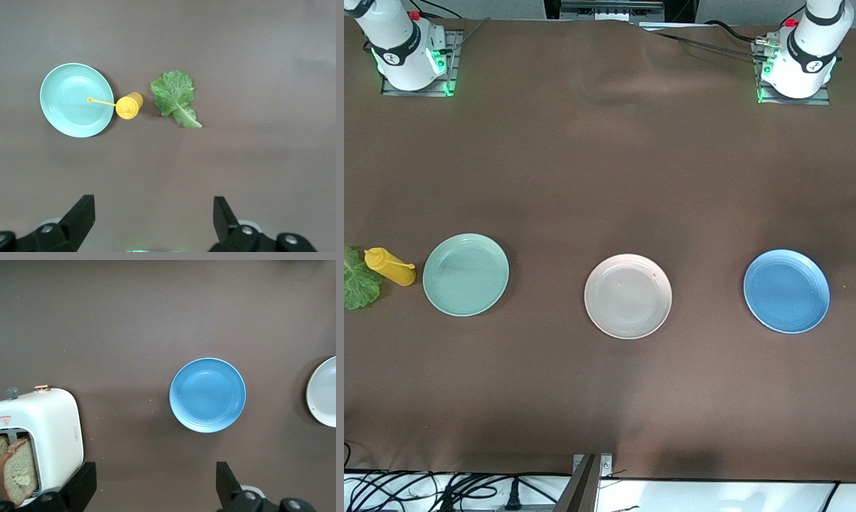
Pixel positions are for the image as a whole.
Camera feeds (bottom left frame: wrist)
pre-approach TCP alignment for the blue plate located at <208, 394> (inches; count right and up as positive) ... (4.4, 0.5)
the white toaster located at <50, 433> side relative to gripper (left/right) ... left
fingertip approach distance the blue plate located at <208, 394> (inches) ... 14.9
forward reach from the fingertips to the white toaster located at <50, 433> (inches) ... 9.5
